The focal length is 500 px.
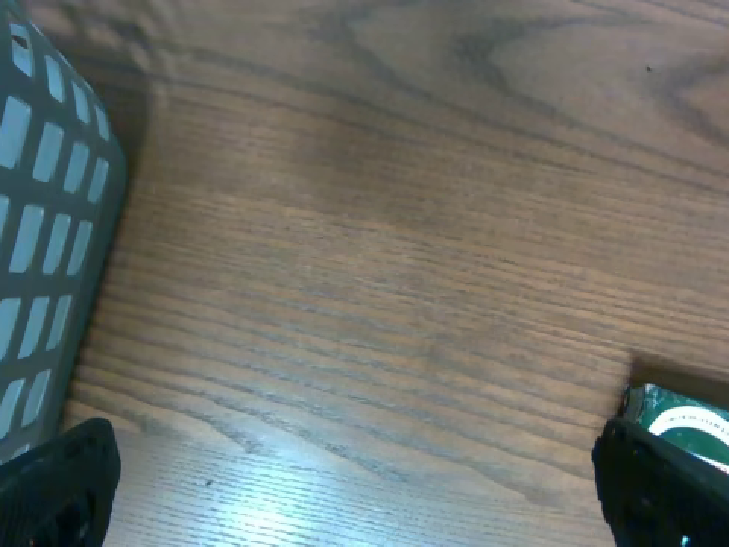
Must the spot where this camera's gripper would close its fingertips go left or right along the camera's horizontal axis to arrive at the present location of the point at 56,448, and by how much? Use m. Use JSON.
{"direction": "left", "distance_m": 0.047}

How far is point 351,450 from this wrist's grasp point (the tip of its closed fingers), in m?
0.193

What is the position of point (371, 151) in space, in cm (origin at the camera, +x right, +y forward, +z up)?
(0.4, 28.8, 7.1)

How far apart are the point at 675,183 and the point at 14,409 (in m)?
0.356

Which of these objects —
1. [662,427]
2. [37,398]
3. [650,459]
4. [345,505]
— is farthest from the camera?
[345,505]

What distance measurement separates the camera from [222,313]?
11.06 inches

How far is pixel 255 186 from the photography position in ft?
0.938

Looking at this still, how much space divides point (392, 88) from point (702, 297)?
0.703 feet

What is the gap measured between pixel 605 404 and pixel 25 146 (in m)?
0.303

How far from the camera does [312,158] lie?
0.941 feet

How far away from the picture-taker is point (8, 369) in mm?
193

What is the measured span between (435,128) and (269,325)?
14.9cm

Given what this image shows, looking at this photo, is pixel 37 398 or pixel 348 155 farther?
pixel 348 155

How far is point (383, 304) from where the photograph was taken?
0.925ft

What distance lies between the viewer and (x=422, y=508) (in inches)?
10.83

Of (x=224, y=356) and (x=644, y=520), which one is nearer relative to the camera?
(x=644, y=520)

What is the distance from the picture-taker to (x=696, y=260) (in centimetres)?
28.5

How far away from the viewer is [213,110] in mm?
289

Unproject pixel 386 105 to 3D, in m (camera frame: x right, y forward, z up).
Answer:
(0.013, 0.289, 0.098)

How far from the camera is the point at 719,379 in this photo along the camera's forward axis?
0.280m

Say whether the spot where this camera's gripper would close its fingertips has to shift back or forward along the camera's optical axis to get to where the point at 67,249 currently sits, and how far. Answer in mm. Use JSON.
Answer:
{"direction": "forward", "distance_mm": 124}

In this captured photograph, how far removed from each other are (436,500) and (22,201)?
0.810ft

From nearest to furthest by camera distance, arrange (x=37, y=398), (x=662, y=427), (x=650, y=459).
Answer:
(x=650, y=459) < (x=37, y=398) < (x=662, y=427)

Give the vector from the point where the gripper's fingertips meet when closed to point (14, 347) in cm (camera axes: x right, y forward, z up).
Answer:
(-13.8, 9.9, 0.4)

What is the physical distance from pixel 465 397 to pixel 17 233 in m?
0.227

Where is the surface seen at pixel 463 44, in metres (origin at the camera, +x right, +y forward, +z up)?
(0.059, 0.292, 0.135)
